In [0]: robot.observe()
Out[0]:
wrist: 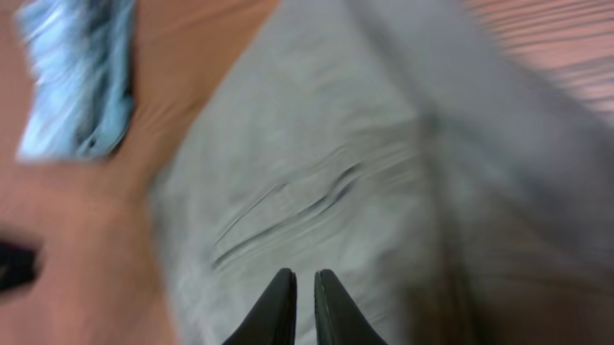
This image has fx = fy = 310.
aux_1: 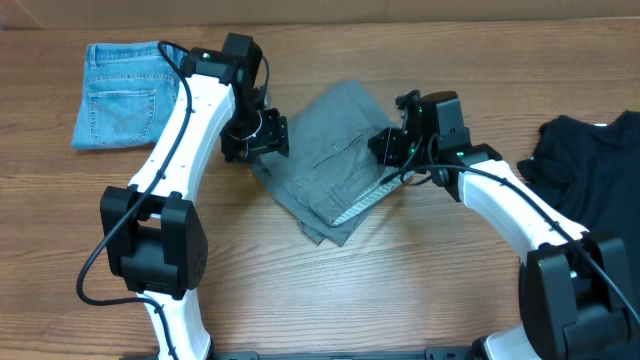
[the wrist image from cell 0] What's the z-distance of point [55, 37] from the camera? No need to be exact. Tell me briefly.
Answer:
Somewhere near 17 in.
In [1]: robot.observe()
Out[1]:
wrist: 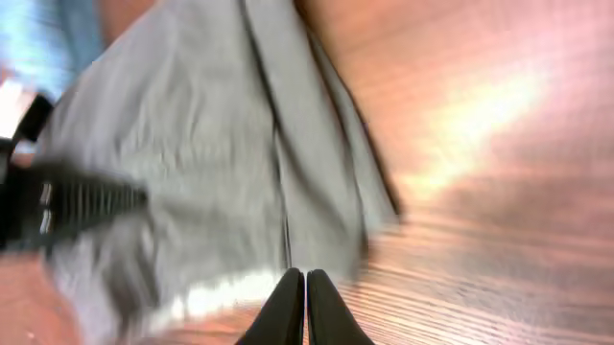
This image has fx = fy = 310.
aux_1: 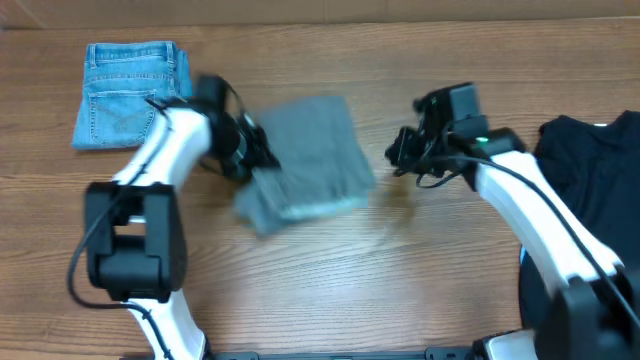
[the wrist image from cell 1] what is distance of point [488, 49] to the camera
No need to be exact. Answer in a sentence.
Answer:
It's roughly 7 in from the lens.
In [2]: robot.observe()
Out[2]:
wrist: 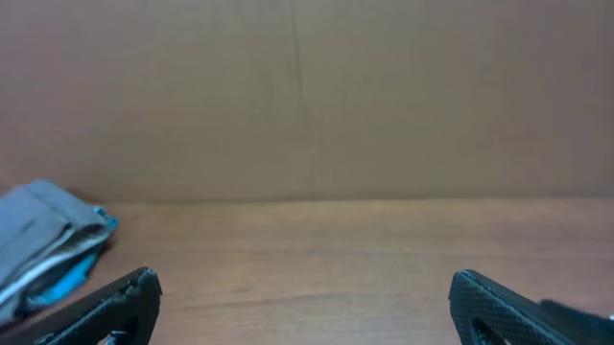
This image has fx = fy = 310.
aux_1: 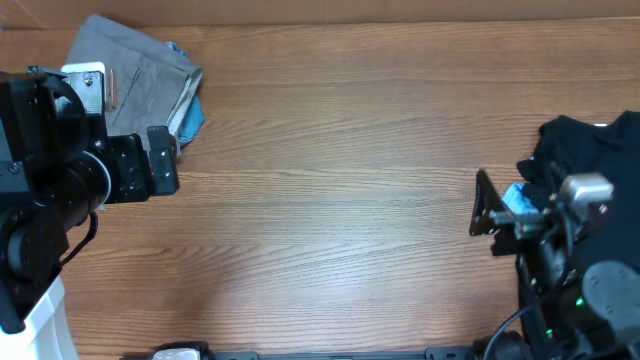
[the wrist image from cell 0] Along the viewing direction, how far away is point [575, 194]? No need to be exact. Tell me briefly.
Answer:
6 in, roughly.
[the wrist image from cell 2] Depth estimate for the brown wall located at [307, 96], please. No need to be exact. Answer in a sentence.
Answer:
I'd say 24 in.
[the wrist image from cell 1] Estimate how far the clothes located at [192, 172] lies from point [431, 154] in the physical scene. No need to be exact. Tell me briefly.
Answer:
Estimated: 8 in.
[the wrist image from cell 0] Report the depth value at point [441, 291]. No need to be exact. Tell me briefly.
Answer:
Close to 7 in.
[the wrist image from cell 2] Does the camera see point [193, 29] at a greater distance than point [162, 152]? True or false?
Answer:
false
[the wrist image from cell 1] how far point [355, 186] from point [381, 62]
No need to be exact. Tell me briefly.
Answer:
~3 in
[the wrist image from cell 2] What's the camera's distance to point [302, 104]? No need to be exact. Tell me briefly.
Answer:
Maybe 25 in.
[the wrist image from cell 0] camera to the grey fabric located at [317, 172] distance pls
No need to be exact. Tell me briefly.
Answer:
About 9 in from the camera.
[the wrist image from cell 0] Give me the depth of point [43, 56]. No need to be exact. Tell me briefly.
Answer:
Depth: 18 in.
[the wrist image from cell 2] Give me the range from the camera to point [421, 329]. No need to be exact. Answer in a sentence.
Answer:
It's roughly 17 in from the lens.
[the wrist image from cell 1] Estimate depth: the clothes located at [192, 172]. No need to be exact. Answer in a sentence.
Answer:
The clothes located at [192, 172] sit about 11 in away.
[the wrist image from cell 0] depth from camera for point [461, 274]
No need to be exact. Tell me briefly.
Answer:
Estimated at 6 in.
